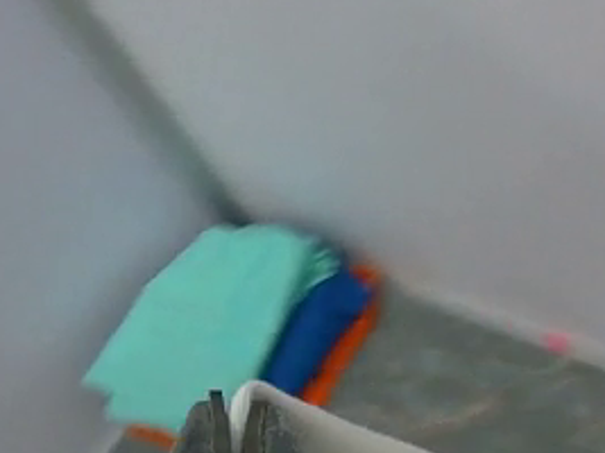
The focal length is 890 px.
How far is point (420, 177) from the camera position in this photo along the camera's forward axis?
2.255 ft

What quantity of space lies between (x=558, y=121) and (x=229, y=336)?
419mm

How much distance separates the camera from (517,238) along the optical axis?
66.1cm

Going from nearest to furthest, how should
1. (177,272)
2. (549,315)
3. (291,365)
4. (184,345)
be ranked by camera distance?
(549,315) < (291,365) < (184,345) < (177,272)

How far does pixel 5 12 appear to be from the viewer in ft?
2.683

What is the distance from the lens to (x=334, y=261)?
34.38 inches

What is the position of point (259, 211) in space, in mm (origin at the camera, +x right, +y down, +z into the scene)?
(-48, -15, 984)

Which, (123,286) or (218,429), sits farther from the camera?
(123,286)

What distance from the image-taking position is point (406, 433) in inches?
29.24

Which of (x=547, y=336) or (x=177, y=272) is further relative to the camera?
(x=177, y=272)

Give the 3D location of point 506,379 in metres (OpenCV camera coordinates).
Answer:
(0.168, 0.127, 0.734)

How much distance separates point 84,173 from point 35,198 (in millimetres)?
59

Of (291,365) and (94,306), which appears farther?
(94,306)

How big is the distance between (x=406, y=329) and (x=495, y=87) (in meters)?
0.333

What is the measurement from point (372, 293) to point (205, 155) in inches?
9.55

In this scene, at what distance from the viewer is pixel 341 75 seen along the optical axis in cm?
65.1

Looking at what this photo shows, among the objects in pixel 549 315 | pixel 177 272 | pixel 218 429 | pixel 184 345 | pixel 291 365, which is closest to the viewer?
pixel 218 429

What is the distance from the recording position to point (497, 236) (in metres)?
0.678

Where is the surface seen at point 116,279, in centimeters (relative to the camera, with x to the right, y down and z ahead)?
(-20.2, 5.9, 95.1)

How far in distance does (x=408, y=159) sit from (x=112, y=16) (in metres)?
0.332

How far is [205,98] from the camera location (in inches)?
32.87

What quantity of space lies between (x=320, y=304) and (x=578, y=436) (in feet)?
0.888

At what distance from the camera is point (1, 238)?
85.7 centimetres
